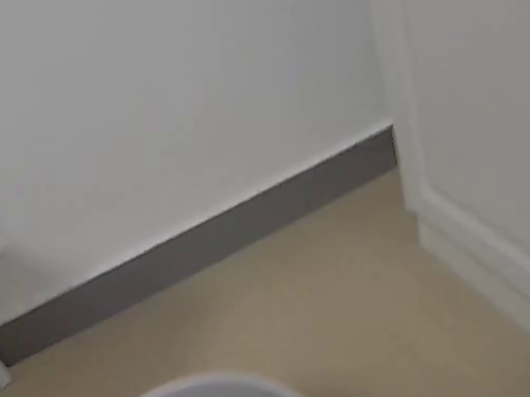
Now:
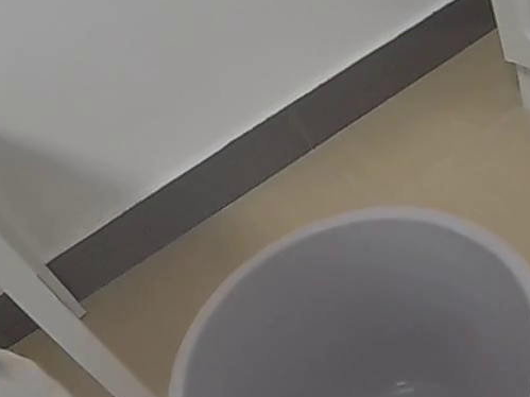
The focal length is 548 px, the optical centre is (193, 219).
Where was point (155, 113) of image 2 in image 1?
[91, 214]
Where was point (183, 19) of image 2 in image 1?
[124, 136]
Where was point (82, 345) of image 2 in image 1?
out of view
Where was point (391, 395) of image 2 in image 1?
out of view
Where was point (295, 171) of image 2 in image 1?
[213, 273]
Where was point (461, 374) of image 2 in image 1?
out of view
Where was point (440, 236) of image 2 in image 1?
out of view
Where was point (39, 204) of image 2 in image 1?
out of view
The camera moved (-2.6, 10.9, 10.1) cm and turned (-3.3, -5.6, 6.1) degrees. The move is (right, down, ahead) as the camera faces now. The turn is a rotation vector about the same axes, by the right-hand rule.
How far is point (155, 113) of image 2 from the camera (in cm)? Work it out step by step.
Match in image 1: (91, 214)
Lens distortion: small
Without the rotation = (91, 214) rotated by (3.3, 5.6, -6.1) degrees = (144, 191)
Disparity in y = 191 - 113 = 78 px
Pixels from centre = 191 - 219 = -28 px
Depth = (focal length * move down - pixels from centre * move ahead) / disparity = (548 * 10.9 - (-28) * 10.1) / 78 = (5973.2 - (-282.8)) / 78 = 6256 / 78 = 80.2 cm
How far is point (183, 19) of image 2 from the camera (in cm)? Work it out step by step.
Match in image 1: (124, 136)
Lens distortion: too large to triangulate
Depth: about 73.5 cm
